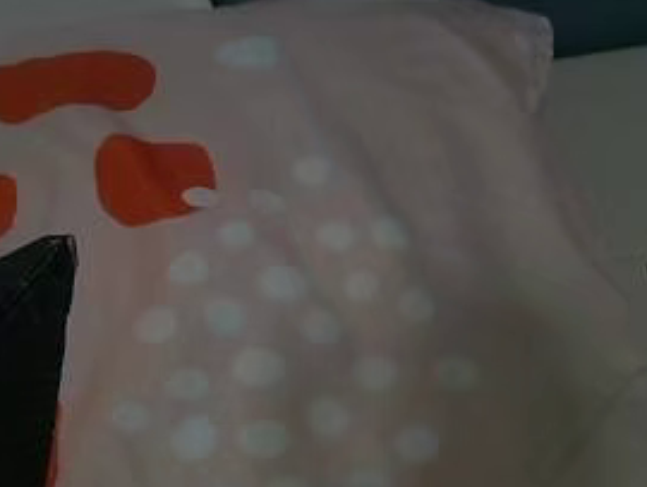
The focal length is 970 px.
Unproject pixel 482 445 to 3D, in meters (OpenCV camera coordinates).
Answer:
(0.055, 0.069, 0.353)

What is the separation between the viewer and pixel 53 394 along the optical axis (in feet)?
0.349

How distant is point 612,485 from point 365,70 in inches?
7.57

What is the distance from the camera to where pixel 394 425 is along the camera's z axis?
35.0cm

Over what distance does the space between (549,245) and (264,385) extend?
14.0 centimetres

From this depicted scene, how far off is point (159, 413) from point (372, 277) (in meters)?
0.092

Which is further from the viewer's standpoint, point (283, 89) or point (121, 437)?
point (283, 89)

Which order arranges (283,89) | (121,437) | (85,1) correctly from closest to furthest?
(121,437) → (283,89) → (85,1)

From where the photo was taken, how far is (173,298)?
1.183ft

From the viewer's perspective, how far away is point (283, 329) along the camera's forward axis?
1.178ft

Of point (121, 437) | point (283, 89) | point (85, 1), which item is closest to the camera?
point (121, 437)

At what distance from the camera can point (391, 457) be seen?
346 mm

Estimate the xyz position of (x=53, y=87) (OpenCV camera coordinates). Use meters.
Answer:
(-0.118, -0.068, 0.417)

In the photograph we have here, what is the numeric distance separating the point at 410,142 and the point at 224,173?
0.264ft

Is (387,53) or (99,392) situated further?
(387,53)

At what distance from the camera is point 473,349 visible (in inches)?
14.51

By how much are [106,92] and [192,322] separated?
0.118m

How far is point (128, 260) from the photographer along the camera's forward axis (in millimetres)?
367

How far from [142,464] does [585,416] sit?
0.540ft

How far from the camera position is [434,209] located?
15.51 inches

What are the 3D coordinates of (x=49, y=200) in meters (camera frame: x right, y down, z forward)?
(-0.109, -0.017, 0.381)

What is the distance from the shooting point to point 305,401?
1.151 ft
